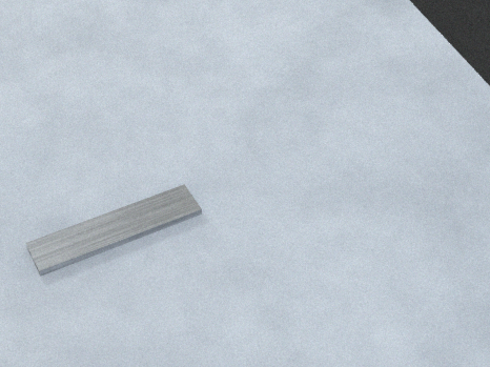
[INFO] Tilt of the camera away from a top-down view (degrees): 45
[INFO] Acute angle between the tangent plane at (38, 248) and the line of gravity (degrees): 90
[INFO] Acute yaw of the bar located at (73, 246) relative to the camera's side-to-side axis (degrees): 29
